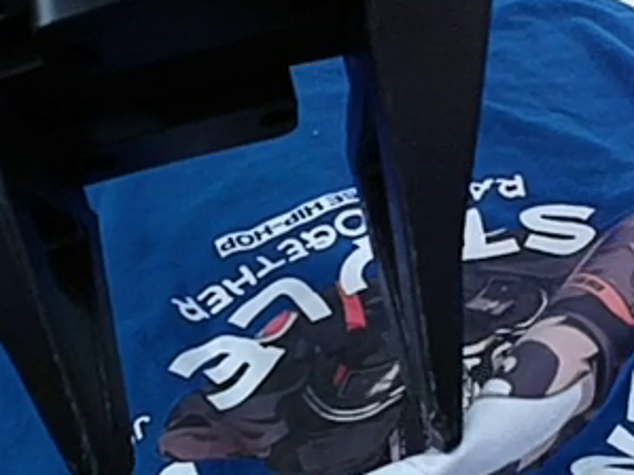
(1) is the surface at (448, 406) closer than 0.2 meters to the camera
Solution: Yes
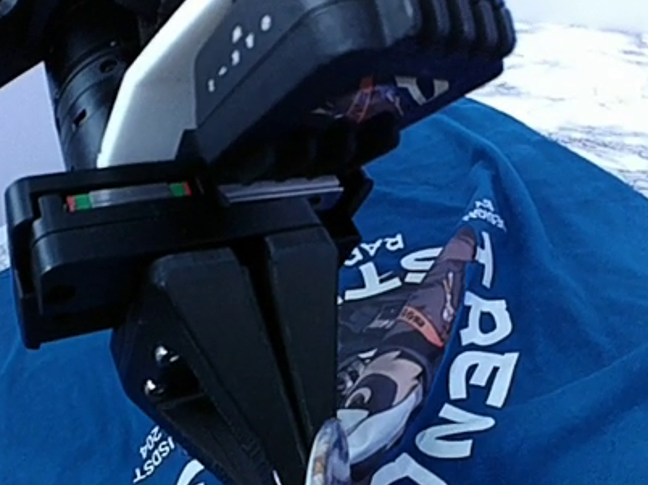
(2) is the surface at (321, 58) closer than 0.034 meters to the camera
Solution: No
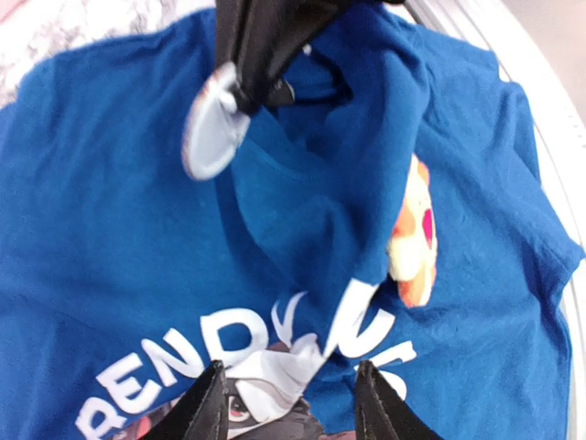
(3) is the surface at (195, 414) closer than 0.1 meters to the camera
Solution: Yes
